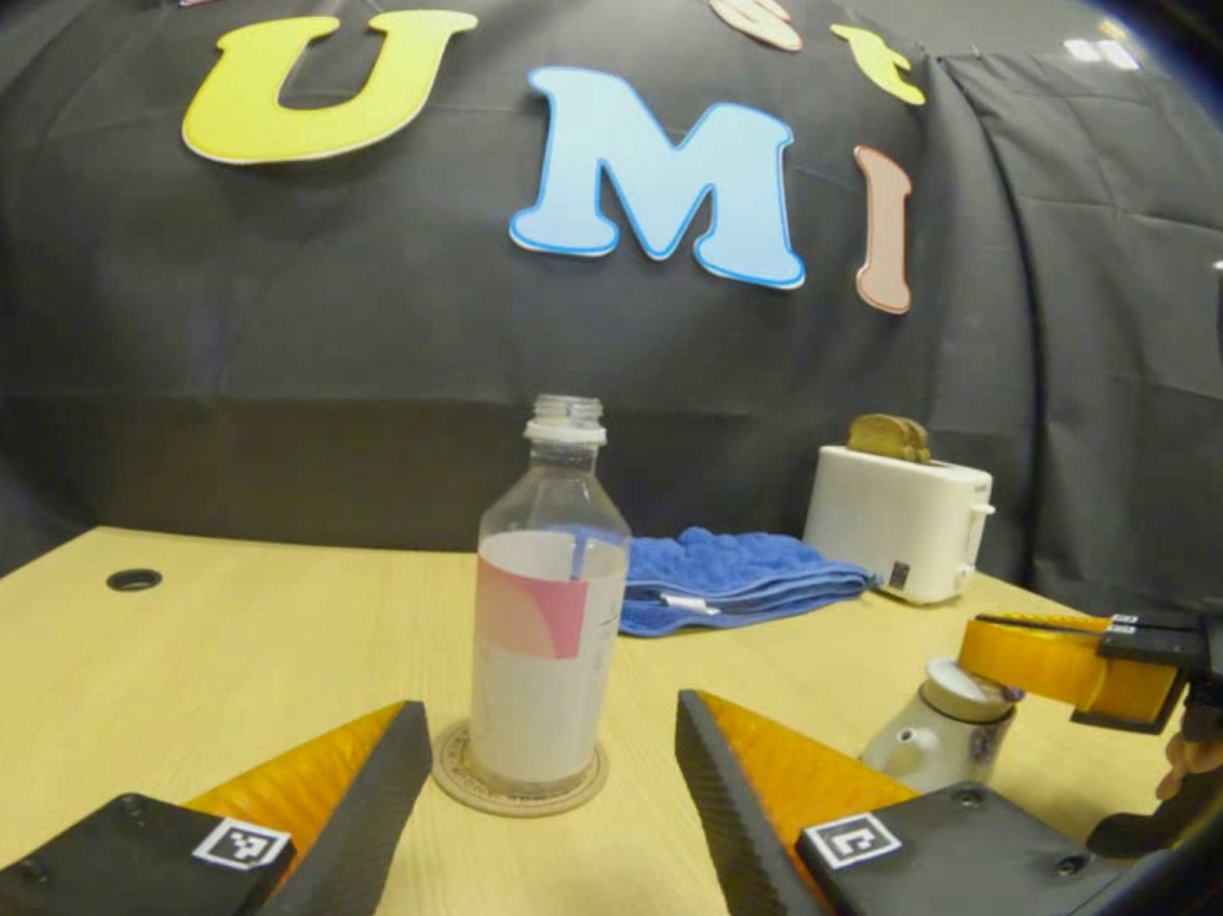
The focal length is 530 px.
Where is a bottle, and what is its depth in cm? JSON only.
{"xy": [551, 579], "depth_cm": 20.0}
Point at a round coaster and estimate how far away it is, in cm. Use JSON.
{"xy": [453, 772], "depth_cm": 23.3}
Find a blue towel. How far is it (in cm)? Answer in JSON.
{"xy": [737, 579], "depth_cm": 49.7}
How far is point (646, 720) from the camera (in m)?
0.297
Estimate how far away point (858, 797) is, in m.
0.077
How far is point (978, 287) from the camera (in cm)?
70.7
